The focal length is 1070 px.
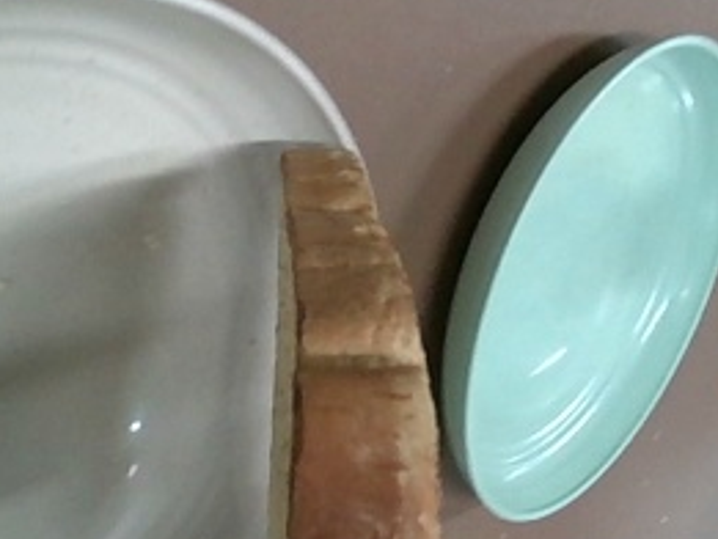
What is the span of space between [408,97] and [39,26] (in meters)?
0.136

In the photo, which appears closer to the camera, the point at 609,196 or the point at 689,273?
the point at 609,196

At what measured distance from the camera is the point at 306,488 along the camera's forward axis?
0.396 feet

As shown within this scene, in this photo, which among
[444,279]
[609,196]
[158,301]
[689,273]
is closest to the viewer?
[158,301]

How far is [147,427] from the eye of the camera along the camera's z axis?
0.267m

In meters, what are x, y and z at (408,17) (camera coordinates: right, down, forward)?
(0.014, -0.071, 0.302)

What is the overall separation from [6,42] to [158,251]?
67 mm

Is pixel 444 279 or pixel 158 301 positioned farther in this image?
pixel 444 279

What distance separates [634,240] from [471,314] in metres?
0.138

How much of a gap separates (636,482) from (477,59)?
13.88 inches

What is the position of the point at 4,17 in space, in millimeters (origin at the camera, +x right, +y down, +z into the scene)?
(-63, -45, 193)

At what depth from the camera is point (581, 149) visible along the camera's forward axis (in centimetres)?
39.0

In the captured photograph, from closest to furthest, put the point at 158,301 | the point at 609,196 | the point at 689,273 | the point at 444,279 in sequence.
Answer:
the point at 158,301, the point at 444,279, the point at 609,196, the point at 689,273

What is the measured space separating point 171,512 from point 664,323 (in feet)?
0.948

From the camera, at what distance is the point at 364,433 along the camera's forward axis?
124 mm

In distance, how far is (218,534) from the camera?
0.298 m

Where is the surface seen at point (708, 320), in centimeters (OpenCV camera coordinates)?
(20.0, 2.9, 59.9)

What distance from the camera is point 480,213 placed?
0.370 meters

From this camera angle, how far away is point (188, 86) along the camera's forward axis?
0.777 feet

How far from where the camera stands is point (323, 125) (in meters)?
0.262

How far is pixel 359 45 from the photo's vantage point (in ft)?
0.956

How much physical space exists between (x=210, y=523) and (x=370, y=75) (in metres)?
0.132
